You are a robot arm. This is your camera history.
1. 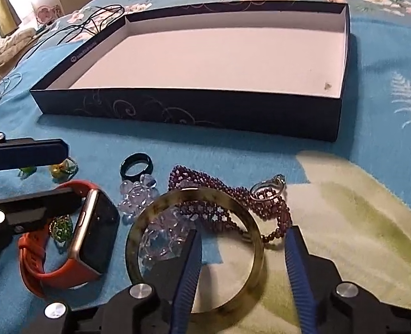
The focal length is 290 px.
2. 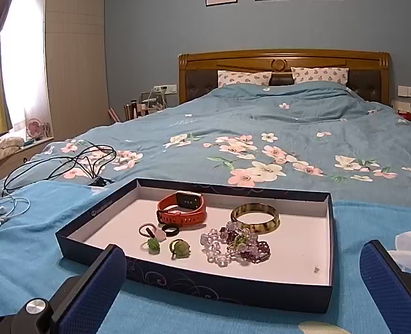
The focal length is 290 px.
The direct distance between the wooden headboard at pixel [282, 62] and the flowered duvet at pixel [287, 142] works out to 1434 millimetres.
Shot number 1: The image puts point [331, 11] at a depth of 253 millimetres.
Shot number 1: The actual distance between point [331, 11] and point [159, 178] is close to 247 millimetres.
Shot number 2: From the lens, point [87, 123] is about 2794 millimetres away.
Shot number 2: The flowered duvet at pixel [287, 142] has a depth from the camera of 991 millimetres.
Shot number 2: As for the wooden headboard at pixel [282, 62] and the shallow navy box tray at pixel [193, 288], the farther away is the wooden headboard.
